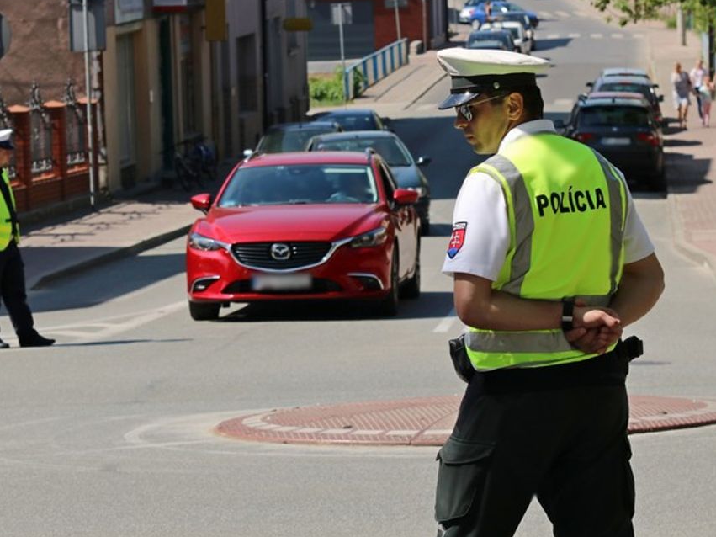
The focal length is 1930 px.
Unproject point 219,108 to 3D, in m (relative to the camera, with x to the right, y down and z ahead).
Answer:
(-3.32, -3.83, 46.01)

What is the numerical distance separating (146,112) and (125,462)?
28.8m

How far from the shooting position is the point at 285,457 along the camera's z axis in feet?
32.2

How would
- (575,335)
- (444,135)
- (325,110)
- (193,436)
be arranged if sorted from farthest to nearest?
(325,110), (444,135), (193,436), (575,335)

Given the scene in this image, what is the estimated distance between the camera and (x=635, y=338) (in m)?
5.19

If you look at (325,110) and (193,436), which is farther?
(325,110)

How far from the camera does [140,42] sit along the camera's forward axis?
38.2m

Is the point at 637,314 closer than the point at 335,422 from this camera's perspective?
Yes

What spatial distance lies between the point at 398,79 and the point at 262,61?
22.4 metres

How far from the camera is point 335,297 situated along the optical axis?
17127 mm

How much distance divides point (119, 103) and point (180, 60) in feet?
18.5

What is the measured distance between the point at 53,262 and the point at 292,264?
8388mm

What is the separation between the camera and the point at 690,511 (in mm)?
8222

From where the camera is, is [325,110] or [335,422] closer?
[335,422]

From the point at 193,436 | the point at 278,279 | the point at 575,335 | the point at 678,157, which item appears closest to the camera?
the point at 575,335

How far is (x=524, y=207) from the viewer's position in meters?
4.99

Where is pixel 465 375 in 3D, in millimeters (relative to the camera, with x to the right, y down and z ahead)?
(283, 282, 5067)

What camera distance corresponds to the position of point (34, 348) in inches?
624

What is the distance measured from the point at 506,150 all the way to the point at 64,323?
1366 centimetres

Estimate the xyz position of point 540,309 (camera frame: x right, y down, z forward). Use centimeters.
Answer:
(47, 11, 497)

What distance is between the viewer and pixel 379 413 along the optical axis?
438 inches

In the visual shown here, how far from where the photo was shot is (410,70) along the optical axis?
3042 inches

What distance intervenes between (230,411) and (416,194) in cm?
666
